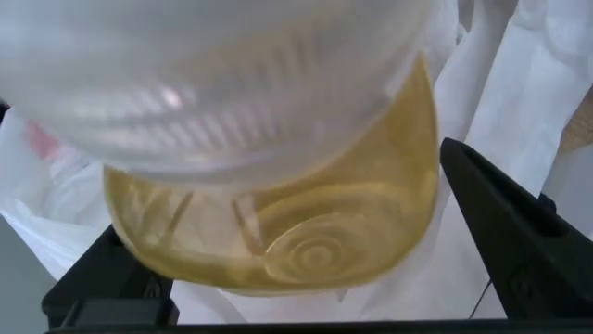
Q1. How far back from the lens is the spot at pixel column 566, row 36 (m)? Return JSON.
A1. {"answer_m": 0.159}

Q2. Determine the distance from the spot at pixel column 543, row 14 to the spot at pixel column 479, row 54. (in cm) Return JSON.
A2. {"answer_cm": 3.4}

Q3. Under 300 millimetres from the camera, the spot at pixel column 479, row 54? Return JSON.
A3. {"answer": true}

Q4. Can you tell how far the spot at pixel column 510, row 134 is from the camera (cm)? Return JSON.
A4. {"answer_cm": 15.2}

